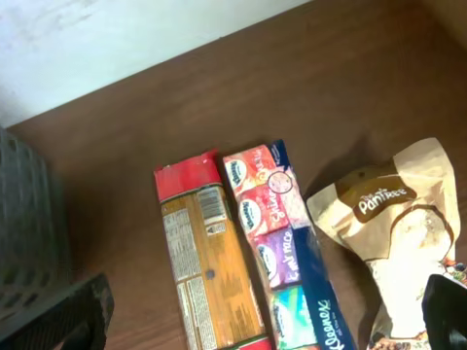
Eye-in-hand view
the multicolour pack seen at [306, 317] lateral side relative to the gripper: right
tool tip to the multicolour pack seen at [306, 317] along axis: 132 mm
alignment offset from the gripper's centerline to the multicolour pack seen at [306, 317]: 34 mm right, 163 mm down
